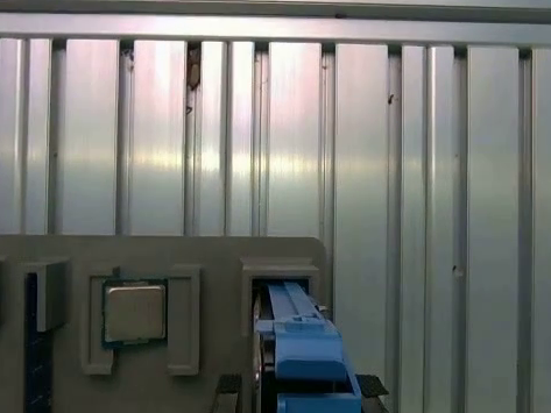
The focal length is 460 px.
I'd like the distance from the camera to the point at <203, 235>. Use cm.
I'd say 26.9 centimeters.
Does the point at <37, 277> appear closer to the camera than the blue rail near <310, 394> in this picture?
No.
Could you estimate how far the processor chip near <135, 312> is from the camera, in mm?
Somewhere near 250 millimeters.
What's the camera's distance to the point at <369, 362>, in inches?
Around 10.6 inches.
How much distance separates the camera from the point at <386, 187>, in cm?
Somewhere near 27.6 centimeters.
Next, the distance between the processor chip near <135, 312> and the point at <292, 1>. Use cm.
It comes to 20.1 centimeters.
